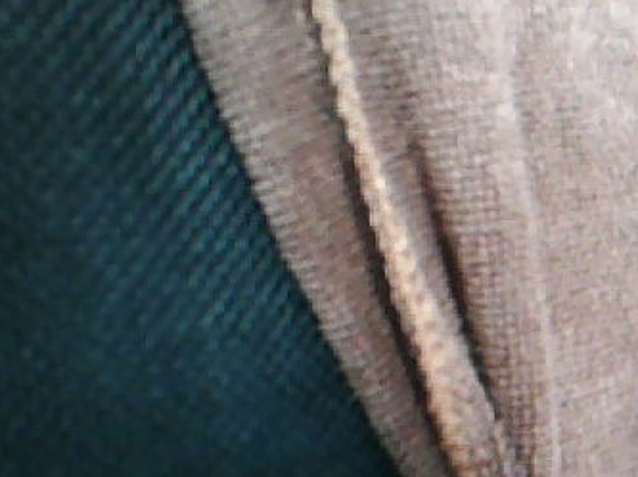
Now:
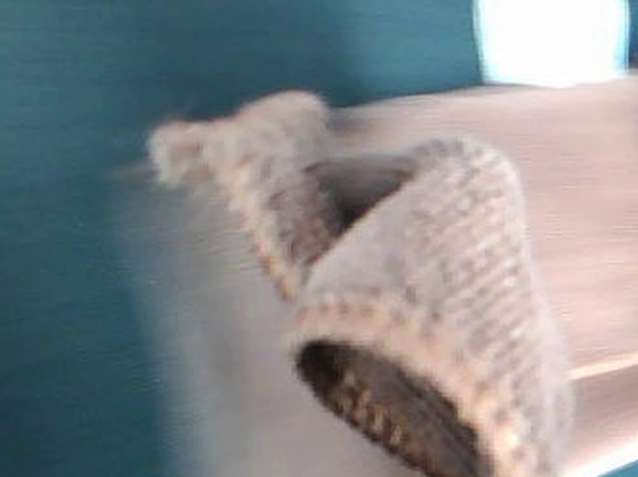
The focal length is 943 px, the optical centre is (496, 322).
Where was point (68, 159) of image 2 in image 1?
out of view
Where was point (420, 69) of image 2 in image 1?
out of view
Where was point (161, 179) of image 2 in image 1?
out of view
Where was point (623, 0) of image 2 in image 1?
out of view
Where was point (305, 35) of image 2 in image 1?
out of view
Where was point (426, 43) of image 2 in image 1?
out of view
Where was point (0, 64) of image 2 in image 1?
out of view
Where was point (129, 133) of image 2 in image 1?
out of view
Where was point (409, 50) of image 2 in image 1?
out of view
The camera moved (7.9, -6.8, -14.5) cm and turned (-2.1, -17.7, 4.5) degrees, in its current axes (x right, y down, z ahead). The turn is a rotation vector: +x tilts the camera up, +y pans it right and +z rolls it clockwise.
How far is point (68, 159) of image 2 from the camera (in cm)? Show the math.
Same point in image 1: out of view, so can't triangulate
Estimated depth ≈ 23.8 cm
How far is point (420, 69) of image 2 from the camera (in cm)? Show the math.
Same point in image 1: out of view, so can't triangulate
Estimated depth ≈ 27.1 cm
